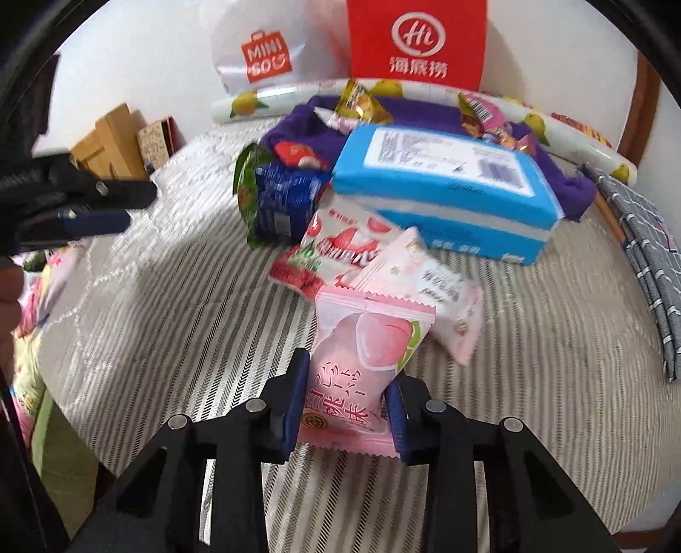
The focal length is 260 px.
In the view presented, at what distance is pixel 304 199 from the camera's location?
15.6 cm

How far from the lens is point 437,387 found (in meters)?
0.127

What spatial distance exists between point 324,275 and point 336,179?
0.060 m

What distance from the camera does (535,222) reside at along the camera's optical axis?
5.32 inches

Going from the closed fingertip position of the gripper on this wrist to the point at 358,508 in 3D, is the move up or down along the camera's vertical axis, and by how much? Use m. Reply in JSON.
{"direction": "down", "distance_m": 0.068}

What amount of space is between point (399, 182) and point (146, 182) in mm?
151

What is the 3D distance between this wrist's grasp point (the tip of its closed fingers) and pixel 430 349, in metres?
0.048

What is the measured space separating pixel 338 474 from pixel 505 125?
390 millimetres

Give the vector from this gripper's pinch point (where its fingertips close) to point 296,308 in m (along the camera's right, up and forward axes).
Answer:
(-0.031, 0.024, 0.029)

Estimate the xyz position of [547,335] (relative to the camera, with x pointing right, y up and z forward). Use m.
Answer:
(0.135, -0.031, 0.135)

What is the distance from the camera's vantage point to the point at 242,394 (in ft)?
0.422

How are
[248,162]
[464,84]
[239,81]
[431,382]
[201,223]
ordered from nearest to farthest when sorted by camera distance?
[431,382] < [248,162] < [201,223] < [464,84] < [239,81]

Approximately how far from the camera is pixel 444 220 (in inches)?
6.25

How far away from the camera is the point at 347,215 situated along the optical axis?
0.165 m

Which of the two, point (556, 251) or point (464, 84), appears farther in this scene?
point (464, 84)

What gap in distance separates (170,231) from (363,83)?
348 millimetres

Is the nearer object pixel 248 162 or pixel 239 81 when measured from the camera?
pixel 248 162

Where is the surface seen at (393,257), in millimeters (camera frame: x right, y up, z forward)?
(26, 17, 142)

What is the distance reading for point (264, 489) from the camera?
3.86 inches

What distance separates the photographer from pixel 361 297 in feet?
0.347

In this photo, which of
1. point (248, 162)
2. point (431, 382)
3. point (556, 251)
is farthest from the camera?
point (556, 251)

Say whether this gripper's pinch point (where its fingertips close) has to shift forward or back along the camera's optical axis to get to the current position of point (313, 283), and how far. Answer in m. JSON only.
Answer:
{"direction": "forward", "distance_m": 0.020}

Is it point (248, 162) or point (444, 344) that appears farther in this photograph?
point (248, 162)

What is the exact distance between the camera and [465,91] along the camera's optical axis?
29.2cm

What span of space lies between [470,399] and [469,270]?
0.301ft

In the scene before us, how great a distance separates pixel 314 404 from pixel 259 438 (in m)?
0.037

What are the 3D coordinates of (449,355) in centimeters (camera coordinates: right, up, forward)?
(5.8, -3.8, 13.6)
